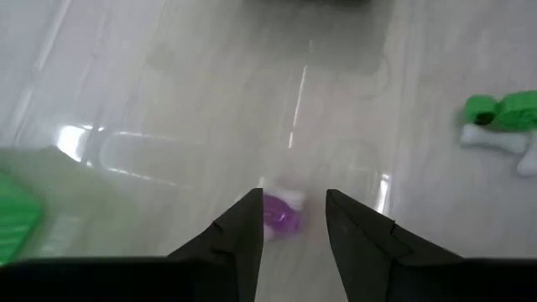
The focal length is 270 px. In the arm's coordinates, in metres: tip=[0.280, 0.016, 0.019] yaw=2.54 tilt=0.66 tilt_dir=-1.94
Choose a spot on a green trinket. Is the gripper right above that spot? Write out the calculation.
Green trinket: pixel (503, 111)
Going straight down, the gripper lands at: (300, 206)
Offset right in the picture ≈ 0.089 m
Offset up in the picture ≈ 0.037 m
Picture right, in the arm's axes = (cos(yaw), sin(yaw)) = (cos(2.54), sin(2.54)) = (-0.824, 0.566)
Picture up, in the arm's axes = (-sin(yaw), cos(yaw)) = (-0.566, -0.824)
Move = offset right * picture right + offset up * picture up = 0.089 * (-0.824, 0.566) + 0.037 * (-0.566, -0.824) = (-0.094, 0.020) m
Goal = tip + move = (0.280, 0.016) + (-0.094, 0.020) = (0.186, 0.036) m
Length of the move = sqrt((-0.094)^2 + 0.020^2) = 0.096 m
Lined up (within 0.02 m)? 0.096 >= 0.02, so no
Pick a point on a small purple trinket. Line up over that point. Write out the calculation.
Small purple trinket: pixel (284, 217)
Going straight down, the gripper lands at: (300, 206)
Offset right in the picture ≈ -0.007 m
Offset up in the picture ≈ -0.005 m
Picture right, in the arm's axes = (cos(yaw), sin(yaw)) = (cos(2.54), sin(2.54)) = (-0.824, 0.566)
Picture up, in the arm's axes = (-sin(yaw), cos(yaw)) = (-0.566, -0.824)
Move = offset right * picture right + offset up * picture up = -0.007 * (-0.824, 0.566) + (-0.005) * (-0.566, -0.824) = (0.009, 0.000) m
Goal = tip + move = (0.280, 0.016) + (0.009, 0.000) = (0.289, 0.016) m
Length of the move = sqrt(0.009^2 + 0.000^2) = 0.009 m
Lined up already (within 0.02 m)? 0.009 < 0.02, so yes
